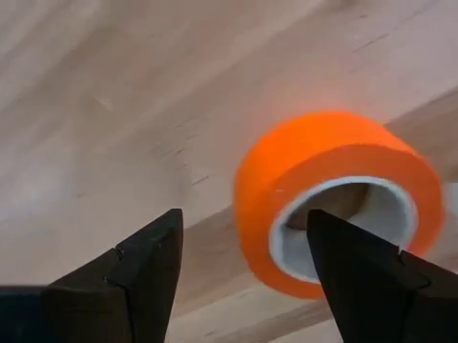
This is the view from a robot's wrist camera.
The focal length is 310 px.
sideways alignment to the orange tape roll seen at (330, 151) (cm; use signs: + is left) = -2
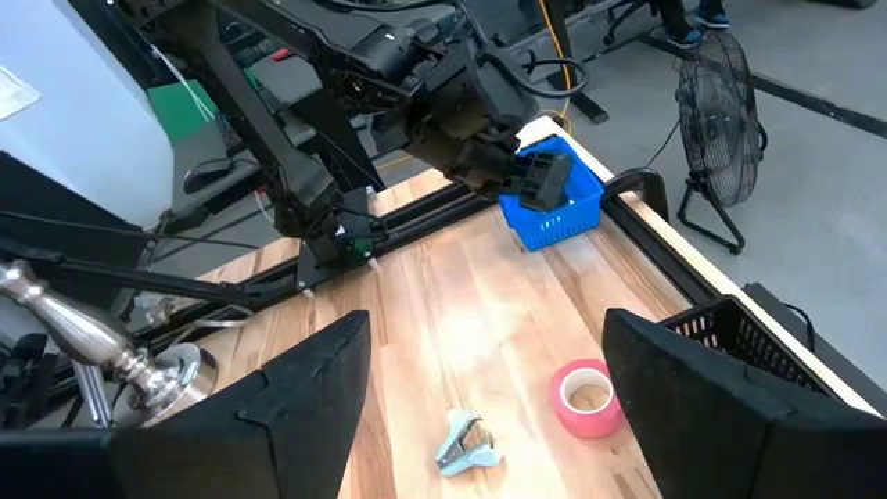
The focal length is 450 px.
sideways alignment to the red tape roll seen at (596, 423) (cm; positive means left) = -11
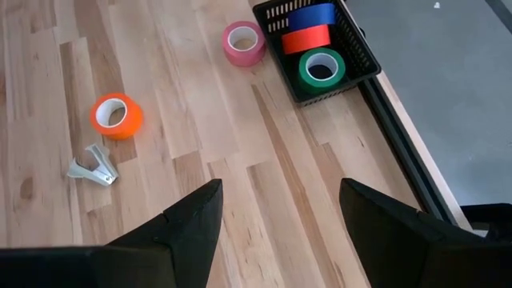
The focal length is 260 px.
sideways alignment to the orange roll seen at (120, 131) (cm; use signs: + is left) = +20
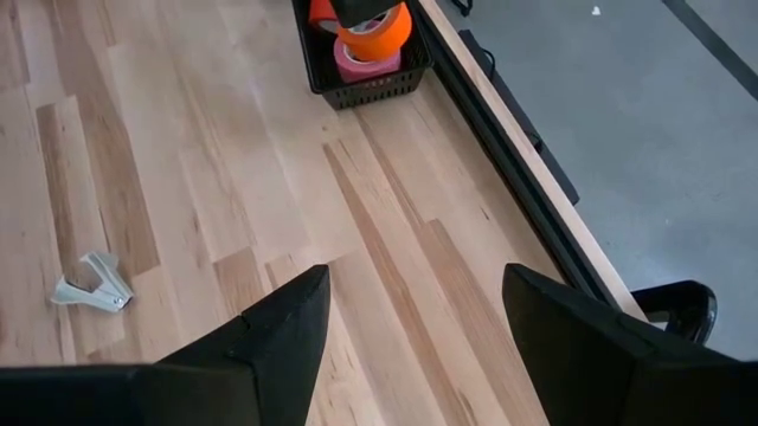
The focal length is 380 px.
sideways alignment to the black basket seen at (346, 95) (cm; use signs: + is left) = +5
